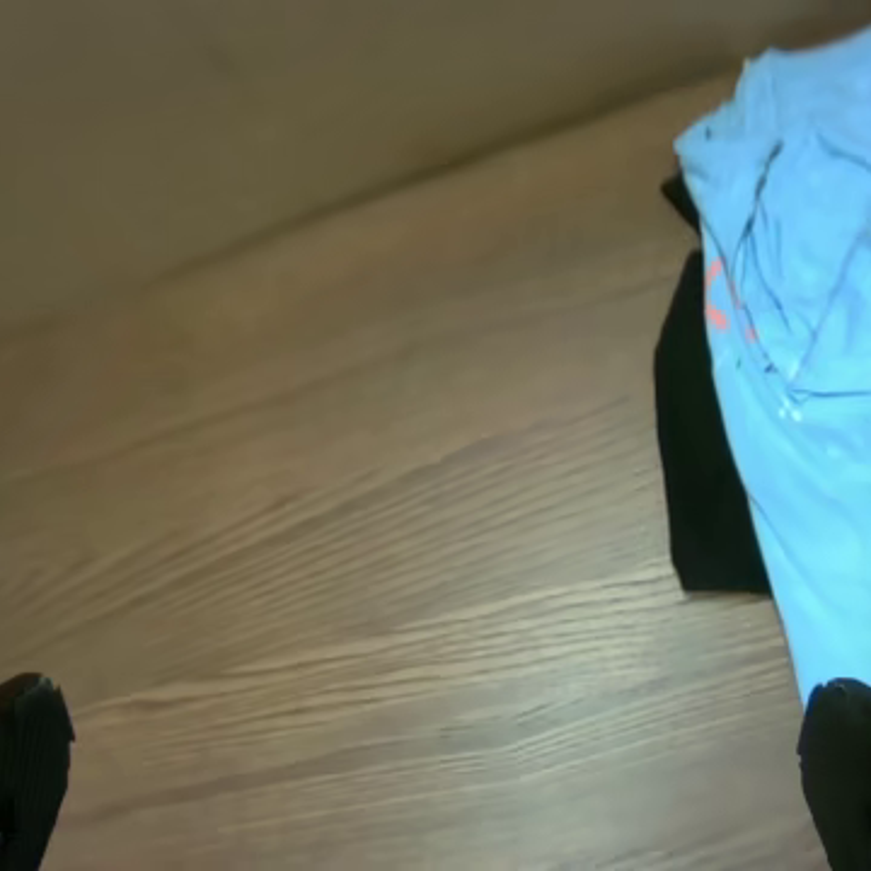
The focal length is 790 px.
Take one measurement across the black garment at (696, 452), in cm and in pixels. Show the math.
Actual size ~ 20.4 cm
Opposite edges: (668, 312), (724, 590)
Size in pixels = sqrt((724 - 668)**2 + (590 - 312)**2) = 284 px
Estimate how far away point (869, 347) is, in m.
0.512
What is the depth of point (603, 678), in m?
0.504
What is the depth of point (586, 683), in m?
0.506
